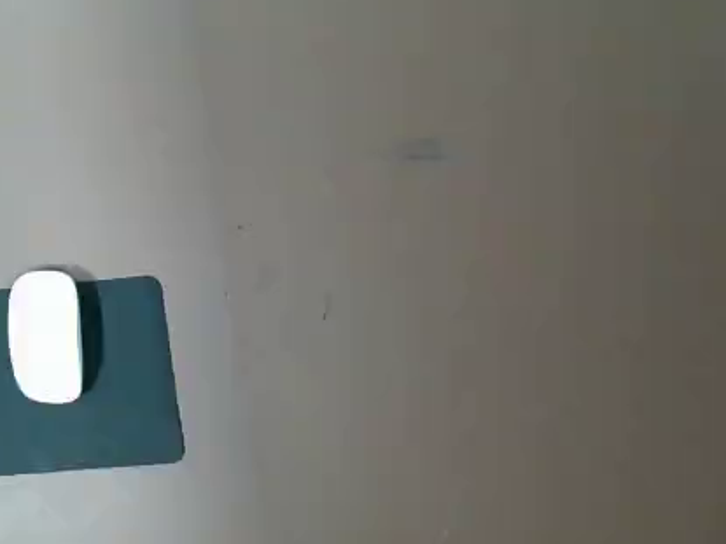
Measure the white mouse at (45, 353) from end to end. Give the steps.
Actual size ≈ 11.1 cm
Endpoints: (41, 270), (48, 402)
Size in the image = sqrt((48 - 41)^2 + (402 - 270)^2) = 132 px
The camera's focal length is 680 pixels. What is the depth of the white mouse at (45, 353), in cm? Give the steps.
Distance from the camera = focal length * actual size / size in the image = 680 * 11.1 / 132 = 57.2 cm
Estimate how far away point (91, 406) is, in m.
0.59
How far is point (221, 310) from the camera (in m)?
0.57
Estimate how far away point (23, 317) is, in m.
0.56
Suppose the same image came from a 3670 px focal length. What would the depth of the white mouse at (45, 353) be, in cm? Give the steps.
Distance from the camera = focal length * actual size / size in the image = 3670 * 11.1 / 132 = 308.6 cm
